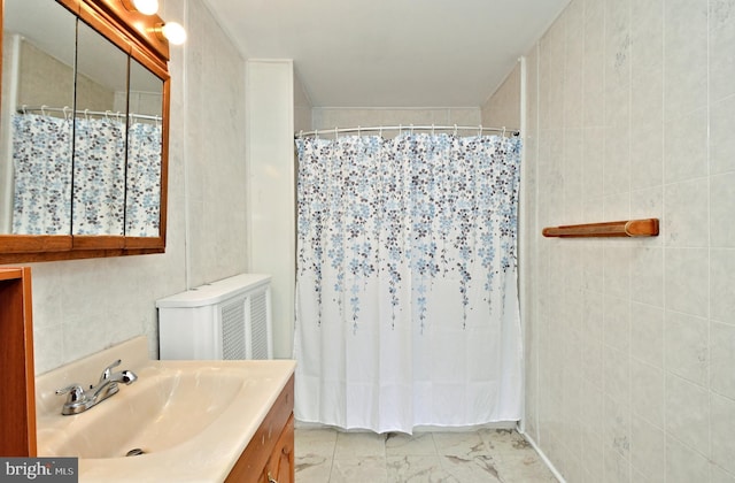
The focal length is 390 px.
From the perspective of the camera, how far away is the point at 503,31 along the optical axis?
7.09 feet

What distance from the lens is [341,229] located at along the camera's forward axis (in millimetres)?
2408

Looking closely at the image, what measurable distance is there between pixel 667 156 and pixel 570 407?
1259mm

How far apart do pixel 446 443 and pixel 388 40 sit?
2.43 meters

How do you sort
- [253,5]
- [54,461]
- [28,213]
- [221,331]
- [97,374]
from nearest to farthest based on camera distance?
1. [54,461]
2. [28,213]
3. [97,374]
4. [221,331]
5. [253,5]

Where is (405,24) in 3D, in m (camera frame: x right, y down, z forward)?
(0.21, -1.16, 2.10)

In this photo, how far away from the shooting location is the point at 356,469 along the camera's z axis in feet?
7.02

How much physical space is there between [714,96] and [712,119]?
0.06 metres

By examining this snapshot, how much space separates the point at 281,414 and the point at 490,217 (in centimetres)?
168

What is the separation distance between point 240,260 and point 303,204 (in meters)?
0.51

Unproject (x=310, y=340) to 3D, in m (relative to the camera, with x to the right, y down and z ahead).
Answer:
(-0.36, 0.63, 2.48)

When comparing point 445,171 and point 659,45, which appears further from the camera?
point 445,171

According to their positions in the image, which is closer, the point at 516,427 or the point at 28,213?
the point at 28,213

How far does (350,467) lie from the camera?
7.09 feet

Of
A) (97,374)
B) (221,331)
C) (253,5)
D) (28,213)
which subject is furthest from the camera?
(253,5)

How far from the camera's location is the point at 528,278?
7.79 ft

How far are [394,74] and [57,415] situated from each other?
2.58m

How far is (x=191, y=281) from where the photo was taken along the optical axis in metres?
1.71

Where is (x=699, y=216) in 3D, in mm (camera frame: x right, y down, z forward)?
(970, -72, 1141)

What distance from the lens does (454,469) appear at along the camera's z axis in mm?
2127

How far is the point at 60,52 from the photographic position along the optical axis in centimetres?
92

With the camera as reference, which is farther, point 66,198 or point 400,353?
point 400,353

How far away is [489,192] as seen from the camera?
7.82 feet
